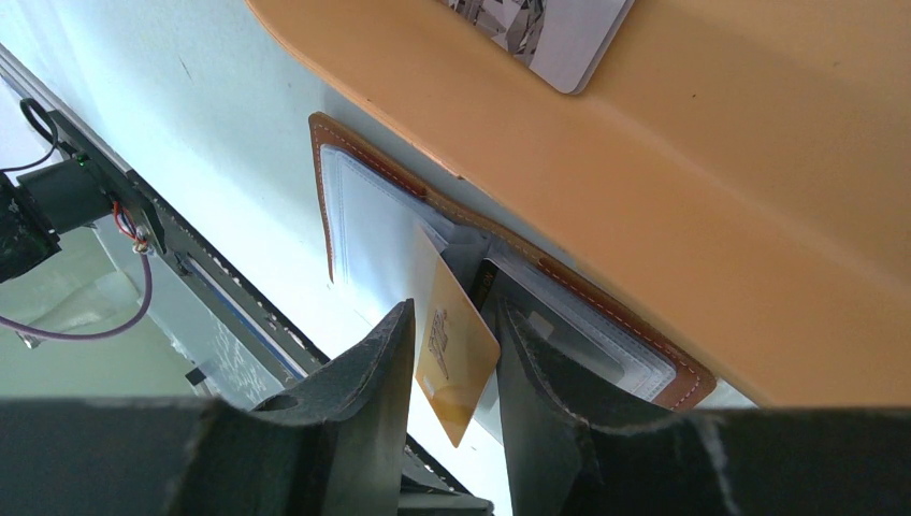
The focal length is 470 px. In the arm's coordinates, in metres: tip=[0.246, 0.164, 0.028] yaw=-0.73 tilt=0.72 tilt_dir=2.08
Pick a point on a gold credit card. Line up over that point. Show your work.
Gold credit card: at (457, 360)
Where the gripper would land: (455, 309)
Error right in the picture ≈ 0.002 m
Error up in the picture ≈ -0.022 m
Picture right, in the arm's axes = (cos(yaw), sin(yaw)) = (cos(-0.73), sin(-0.73)) = (0.745, -0.667)
Picture up, in the arm's axes = (-sin(yaw), cos(yaw)) = (0.667, 0.745)
Move = error right · picture right + error up · picture up = 0.002 · (0.745, -0.667) + (-0.022) · (0.667, 0.745) = (-0.013, -0.018) m
Goal = tip + move = (0.246, 0.164) + (-0.013, -0.018) = (0.233, 0.146) m
Distance to move = √((-0.013)² + (-0.018)²) = 0.022 m
Lined up before the move (within 0.02 m)? 0.022 ≥ 0.02, so no
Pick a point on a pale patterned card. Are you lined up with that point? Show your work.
Pale patterned card: at (548, 32)
Where the gripper would land: (455, 309)
Error right in the picture ≈ 0.017 m
Error up in the picture ≈ 0.084 m
Picture right, in the arm's axes = (cos(yaw), sin(yaw)) = (cos(-0.73), sin(-0.73)) = (0.745, -0.667)
Picture up, in the arm's axes = (-sin(yaw), cos(yaw)) = (0.667, 0.745)
Move = error right · picture right + error up · picture up = 0.017 · (0.745, -0.667) + 0.084 · (0.667, 0.745) = (0.069, 0.051) m
Goal = tip + move = (0.246, 0.164) + (0.069, 0.051) = (0.315, 0.215) m
Distance to move = √(0.069² + 0.051²) = 0.086 m
Lined up (within 0.02 m)? 0.086 ≥ 0.02, so no
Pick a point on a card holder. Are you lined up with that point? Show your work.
Card holder: at (320, 183)
Where the gripper would land: (455, 309)
Error right in the picture ≈ -0.078 m
Error up in the picture ≈ 0.014 m
Picture right, in the arm's axes = (cos(yaw), sin(yaw)) = (cos(-0.73), sin(-0.73)) = (0.745, -0.667)
Picture up, in the arm's axes = (-sin(yaw), cos(yaw)) = (0.667, 0.745)
Move = error right · picture right + error up · picture up = -0.078 · (0.745, -0.667) + 0.014 · (0.667, 0.745) = (-0.049, 0.062) m
Goal = tip + move = (0.246, 0.164) + (-0.049, 0.062) = (0.197, 0.226) m
Distance to move = √((-0.049)² + 0.062²) = 0.079 m
Lined up (within 0.02 m)? 0.079 ≥ 0.02, so no
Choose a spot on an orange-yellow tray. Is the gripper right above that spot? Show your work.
Orange-yellow tray: at (698, 183)
Where the gripper would land: (455, 309)
Error right in the picture ≈ 0.053 m
Error up in the picture ≈ 0.061 m
Picture right, in the arm's axes = (cos(yaw), sin(yaw)) = (cos(-0.73), sin(-0.73)) = (0.745, -0.667)
Picture up, in the arm's axes = (-sin(yaw), cos(yaw)) = (0.667, 0.745)
Move = error right · picture right + error up · picture up = 0.053 · (0.745, -0.667) + 0.061 · (0.667, 0.745) = (0.080, 0.010) m
Goal = tip + move = (0.246, 0.164) + (0.080, 0.010) = (0.326, 0.174) m
Distance to move = √(0.080² + 0.010²) = 0.081 m
Lined up (within 0.02 m)? 0.081 ≥ 0.02, so no
